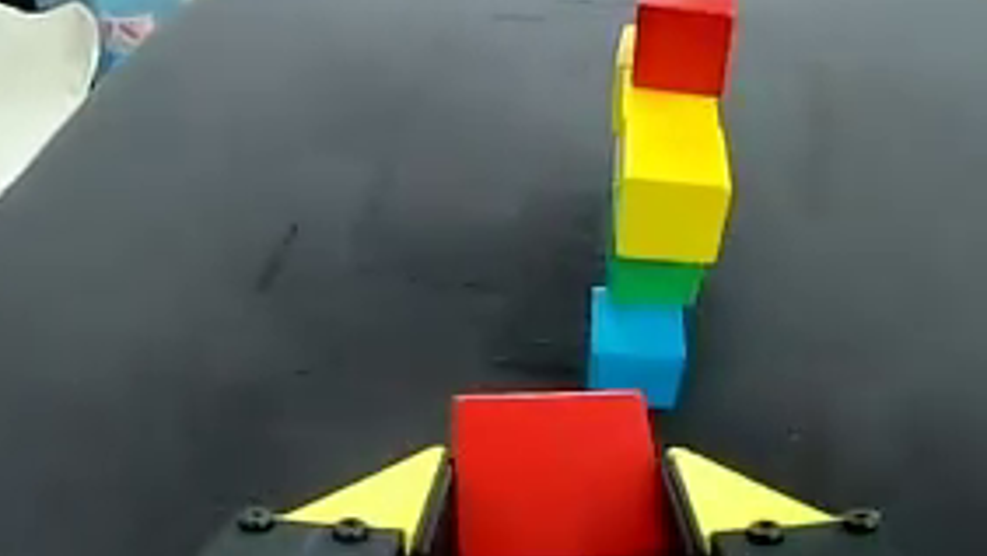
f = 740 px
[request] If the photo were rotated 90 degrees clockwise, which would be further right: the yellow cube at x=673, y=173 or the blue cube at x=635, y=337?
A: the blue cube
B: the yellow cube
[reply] B
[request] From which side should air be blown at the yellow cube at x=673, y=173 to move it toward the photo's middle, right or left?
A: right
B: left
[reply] A
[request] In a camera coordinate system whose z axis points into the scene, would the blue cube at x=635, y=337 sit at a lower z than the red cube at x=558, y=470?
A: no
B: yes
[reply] A
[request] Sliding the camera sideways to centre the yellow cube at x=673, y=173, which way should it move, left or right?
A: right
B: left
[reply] A
